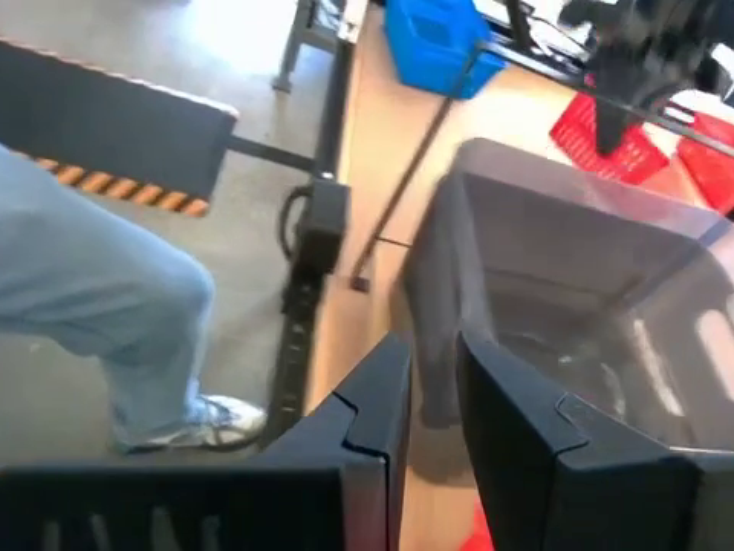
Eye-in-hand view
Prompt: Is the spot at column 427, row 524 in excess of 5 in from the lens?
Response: Yes

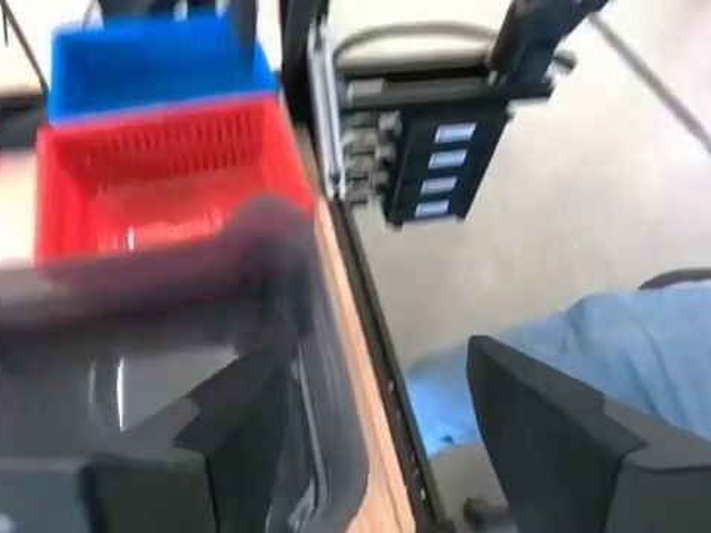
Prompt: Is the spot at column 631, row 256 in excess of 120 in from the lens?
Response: No

